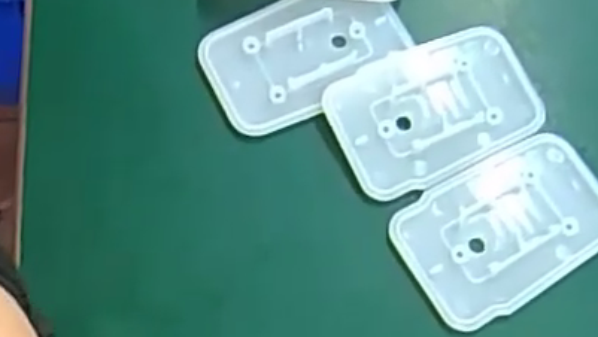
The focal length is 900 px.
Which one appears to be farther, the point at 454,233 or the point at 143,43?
the point at 143,43

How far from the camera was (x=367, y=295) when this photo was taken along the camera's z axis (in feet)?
0.912

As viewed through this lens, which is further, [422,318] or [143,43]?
[143,43]

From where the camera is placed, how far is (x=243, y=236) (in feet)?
0.939

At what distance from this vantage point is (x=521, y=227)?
0.288m

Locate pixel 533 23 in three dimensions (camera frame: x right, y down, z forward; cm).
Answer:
(8.2, -5.1, 31.6)

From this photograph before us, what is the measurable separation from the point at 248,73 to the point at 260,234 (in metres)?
0.056

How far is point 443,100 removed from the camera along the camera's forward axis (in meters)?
0.300

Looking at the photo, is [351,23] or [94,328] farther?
[351,23]

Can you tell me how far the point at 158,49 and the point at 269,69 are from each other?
40 mm

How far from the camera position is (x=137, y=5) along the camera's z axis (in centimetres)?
32.3

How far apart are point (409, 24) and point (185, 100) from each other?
82 mm

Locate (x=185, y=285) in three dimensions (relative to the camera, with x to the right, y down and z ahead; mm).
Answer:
(-35, 36, 279)

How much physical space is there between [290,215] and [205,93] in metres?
0.053

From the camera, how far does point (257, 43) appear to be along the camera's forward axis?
0.307 meters

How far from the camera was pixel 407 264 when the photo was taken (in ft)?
0.922

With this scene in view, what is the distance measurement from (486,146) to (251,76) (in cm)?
8.2

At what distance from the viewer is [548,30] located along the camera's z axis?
31.6 cm

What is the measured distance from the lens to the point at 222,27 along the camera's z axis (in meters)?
0.309

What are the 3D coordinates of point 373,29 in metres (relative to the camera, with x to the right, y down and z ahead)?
(0.026, -0.048, 0.312)
